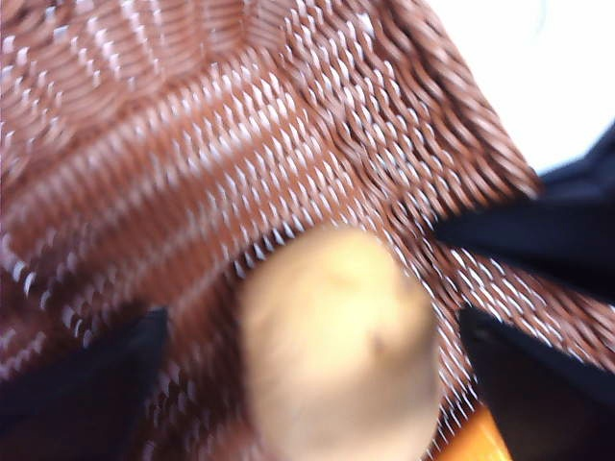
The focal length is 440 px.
### Quick one: fingertip distance to the basket near (192, 145), in cm? Reply in plain English.
roughly 7.5 cm

